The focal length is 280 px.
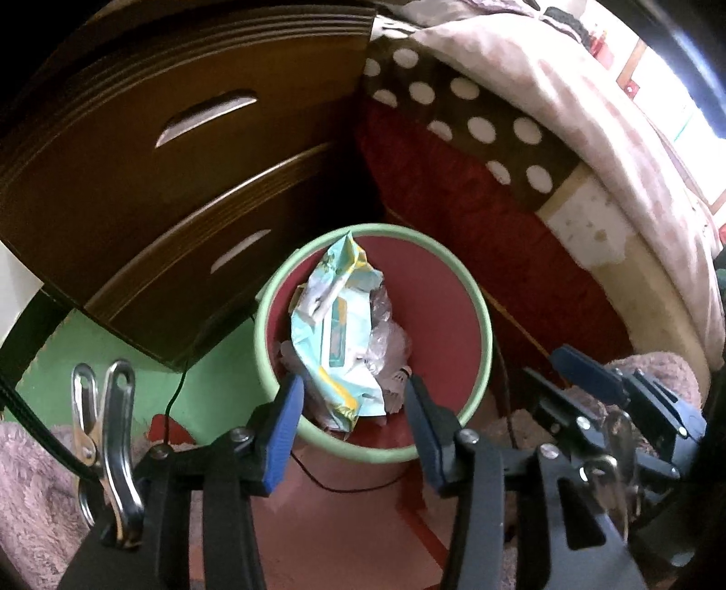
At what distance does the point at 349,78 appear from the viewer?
239 mm

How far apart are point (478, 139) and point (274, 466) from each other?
32.0 centimetres

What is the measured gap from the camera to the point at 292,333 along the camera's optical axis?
0.905 feet

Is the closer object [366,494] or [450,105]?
[450,105]

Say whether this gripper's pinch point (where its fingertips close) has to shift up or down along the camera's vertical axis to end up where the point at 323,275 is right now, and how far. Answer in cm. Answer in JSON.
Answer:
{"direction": "up", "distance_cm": 6.9}

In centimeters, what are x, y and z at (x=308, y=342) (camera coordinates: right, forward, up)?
(-4.5, 28.7, -3.5)

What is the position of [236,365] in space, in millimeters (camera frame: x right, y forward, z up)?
(-207, 464, -101)

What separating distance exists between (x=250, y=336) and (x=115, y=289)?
29.7 centimetres

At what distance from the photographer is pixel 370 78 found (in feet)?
0.83

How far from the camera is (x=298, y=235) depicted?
429 millimetres

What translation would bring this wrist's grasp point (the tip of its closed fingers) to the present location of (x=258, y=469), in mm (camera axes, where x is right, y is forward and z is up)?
(-26, -65, -10)

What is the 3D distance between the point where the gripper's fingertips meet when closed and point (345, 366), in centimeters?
20.2

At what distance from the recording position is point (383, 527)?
368 millimetres

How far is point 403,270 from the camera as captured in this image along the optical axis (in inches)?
13.87

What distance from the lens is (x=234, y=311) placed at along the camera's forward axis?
0.45 m

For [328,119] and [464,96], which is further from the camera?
[328,119]

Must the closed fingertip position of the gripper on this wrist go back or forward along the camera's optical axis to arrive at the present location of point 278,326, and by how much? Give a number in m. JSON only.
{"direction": "forward", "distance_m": 0.149}

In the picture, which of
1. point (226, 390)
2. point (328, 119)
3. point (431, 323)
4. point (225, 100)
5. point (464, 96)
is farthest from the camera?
point (226, 390)

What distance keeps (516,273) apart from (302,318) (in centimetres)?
27.4

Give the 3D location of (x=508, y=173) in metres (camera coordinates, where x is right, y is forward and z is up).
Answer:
(0.168, 0.236, 0.145)

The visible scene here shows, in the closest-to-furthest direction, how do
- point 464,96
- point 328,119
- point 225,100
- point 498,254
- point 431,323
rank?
point 225,100
point 464,96
point 328,119
point 498,254
point 431,323

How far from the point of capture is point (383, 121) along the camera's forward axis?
291 millimetres

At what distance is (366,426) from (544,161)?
1.338ft

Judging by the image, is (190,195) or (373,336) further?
(373,336)

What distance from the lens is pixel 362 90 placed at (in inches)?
10.59

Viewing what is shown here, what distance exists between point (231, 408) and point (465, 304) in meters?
0.41

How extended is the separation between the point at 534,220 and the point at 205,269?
1.302 ft
